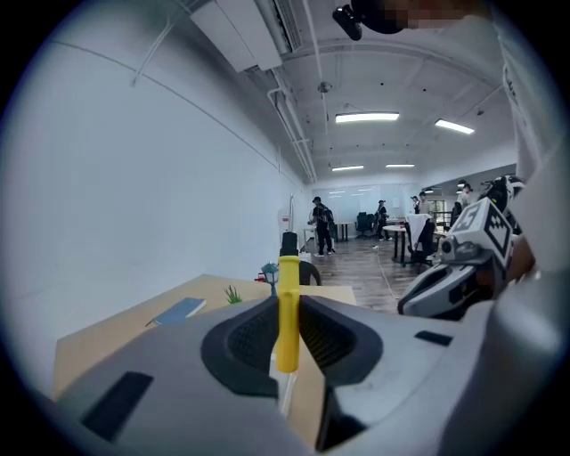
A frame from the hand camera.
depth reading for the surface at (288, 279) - 0.11 meters.
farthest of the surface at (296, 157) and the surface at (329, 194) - The surface at (329, 194).
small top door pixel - No small top door in this image.
